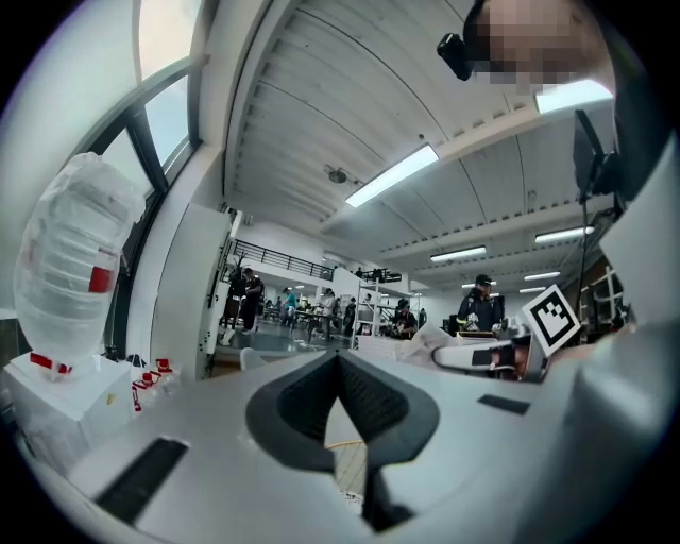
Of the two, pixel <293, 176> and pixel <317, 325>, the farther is pixel <317, 325>.
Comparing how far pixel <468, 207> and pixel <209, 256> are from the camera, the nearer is pixel <209, 256>.
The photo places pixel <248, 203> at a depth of 251 centimetres.
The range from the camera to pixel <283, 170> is 198 centimetres.
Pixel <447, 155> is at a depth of 123 centimetres.
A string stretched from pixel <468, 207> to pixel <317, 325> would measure 435 centimetres.
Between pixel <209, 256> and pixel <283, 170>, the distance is 157 centimetres.
